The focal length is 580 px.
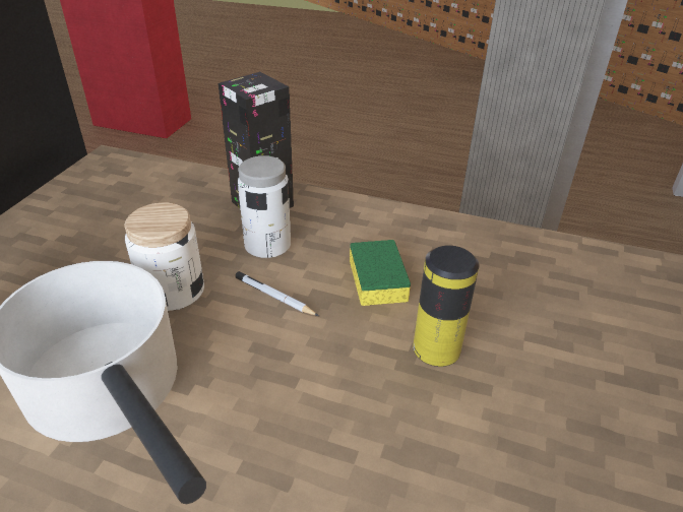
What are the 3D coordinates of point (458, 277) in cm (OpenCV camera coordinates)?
(11.3, 2.1, 56.2)

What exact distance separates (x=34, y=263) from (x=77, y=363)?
8.67 inches

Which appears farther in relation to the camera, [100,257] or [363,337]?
[100,257]

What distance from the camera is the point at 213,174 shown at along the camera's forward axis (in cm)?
96.9

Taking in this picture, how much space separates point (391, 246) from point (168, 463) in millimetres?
436

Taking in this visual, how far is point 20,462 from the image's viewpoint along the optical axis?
0.536 metres

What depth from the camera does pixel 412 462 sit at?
55.0cm

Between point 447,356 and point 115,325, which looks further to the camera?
point 115,325

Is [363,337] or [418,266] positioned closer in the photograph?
[363,337]

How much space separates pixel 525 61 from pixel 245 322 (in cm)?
135.9

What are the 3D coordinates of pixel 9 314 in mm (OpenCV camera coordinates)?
(-343, 60, 579)

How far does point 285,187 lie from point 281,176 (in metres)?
0.018

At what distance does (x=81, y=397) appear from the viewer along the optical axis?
1.694 ft

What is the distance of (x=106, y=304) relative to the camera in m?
0.662

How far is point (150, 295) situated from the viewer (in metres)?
0.631

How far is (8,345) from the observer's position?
57.8 centimetres

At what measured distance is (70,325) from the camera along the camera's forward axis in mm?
657
